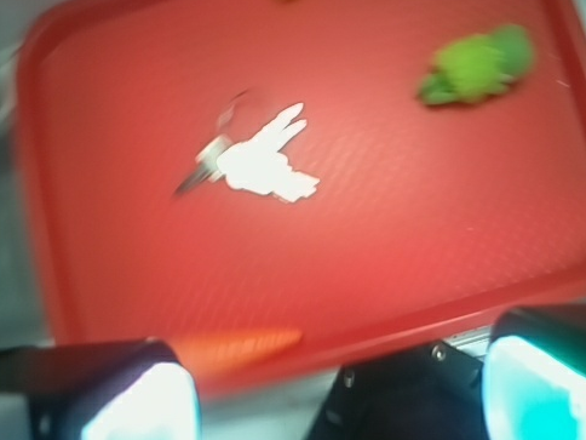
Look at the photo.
Q1. From this photo, how wide is the green animal at pixel (476, 67)? (Unit: centimetres) Just the number.
A1. 4.1

Q2. Determine the length of the green animal at pixel (476, 67). (Unit: centimetres) Just the number.
A2. 7.7

